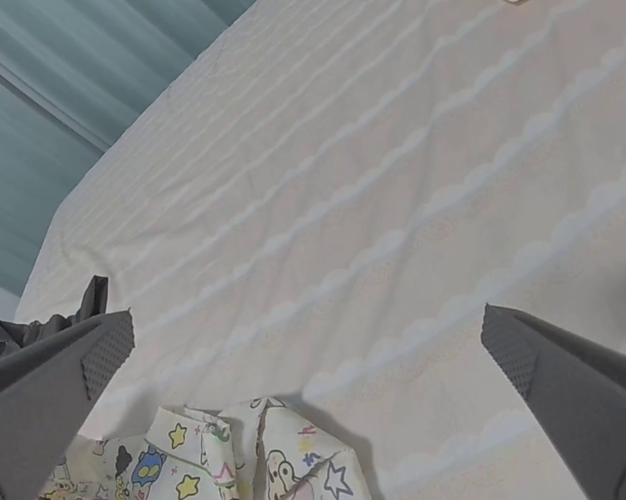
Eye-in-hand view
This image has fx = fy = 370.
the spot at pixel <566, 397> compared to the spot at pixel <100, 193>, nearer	The spot at pixel <566, 397>.
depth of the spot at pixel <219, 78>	79.2 centimetres.
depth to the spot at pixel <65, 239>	107.2 centimetres.
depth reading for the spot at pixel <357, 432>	25.0 centimetres.
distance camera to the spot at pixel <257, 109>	56.1 centimetres.
